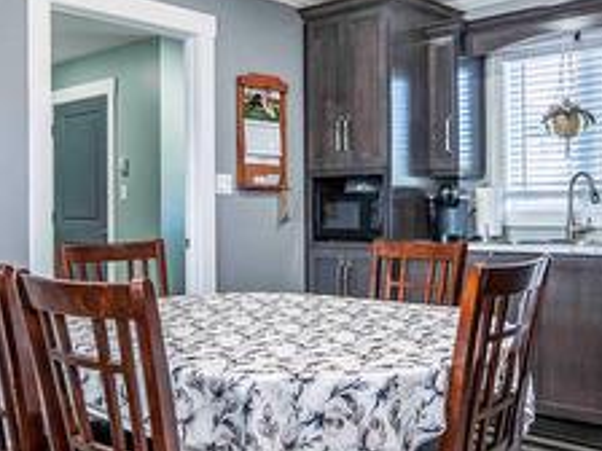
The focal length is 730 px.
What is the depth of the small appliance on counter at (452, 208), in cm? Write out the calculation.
Opposite edges: (452, 183), (452, 239)
Physical size ≈ 34.4 cm
Apparent size = 239 - 183 = 56 px
Depth = focal length * physical size / apparent size = 730 * 34.4 / 56 = 448.4 cm
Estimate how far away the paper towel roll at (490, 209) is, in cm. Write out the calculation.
Opposite edges: (487, 185), (489, 240)
Physical size ≈ 34.4 cm
Apparent size = sqrt((489 - 487)^2 + (240 - 185)^2) = 55 px
Depth = focal length * physical size / apparent size = 730 * 34.4 / 55 = 456.6 cm
